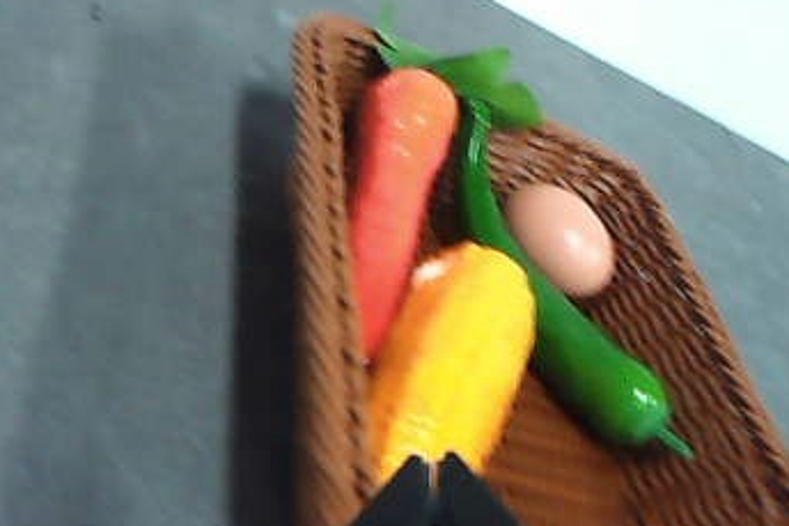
In the photo, the red-orange carrot appears, relative to the green pepper, more to the left.
Since the egg won't move, the red-orange carrot must go to the right in the image to meet it.
To get the corn at (452, 357) to the position of the red-orange carrot at (395, 198), move it in camera terms 2 cm to the left, 5 cm up and 7 cm forward.
Along the image's vertical axis, the green pepper is displaced from the egg in this direction: down.
